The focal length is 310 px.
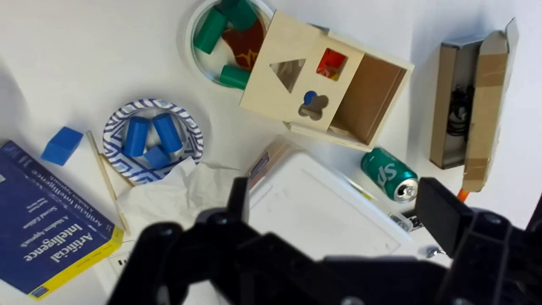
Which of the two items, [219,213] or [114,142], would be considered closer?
[219,213]

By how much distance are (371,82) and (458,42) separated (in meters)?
0.21

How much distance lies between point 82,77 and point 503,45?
64.4cm

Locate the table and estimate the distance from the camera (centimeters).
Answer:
[84, 55], 44.9 centimeters

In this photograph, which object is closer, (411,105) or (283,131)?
(283,131)

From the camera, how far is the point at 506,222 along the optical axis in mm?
115

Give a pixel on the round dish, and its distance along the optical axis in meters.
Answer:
[190, 46], 0.462 meters

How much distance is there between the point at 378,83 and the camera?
1.555 feet

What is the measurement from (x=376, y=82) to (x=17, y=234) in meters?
0.61

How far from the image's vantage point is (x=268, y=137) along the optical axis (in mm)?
575

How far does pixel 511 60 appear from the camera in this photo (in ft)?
1.69

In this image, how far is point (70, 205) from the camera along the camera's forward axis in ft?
1.66

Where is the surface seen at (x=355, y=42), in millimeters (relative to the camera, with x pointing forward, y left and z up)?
(395, -104, 142)

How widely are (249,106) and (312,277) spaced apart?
344 millimetres

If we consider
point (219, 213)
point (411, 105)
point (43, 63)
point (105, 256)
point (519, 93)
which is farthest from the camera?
point (519, 93)

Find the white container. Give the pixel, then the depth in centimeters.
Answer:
[313,207], 50.6 centimeters

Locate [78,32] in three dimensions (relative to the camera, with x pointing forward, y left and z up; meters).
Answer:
(0.435, 0.272, 0.169)

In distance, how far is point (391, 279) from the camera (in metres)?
0.09

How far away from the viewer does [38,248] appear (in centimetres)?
51.0

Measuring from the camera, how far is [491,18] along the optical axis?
0.58 meters
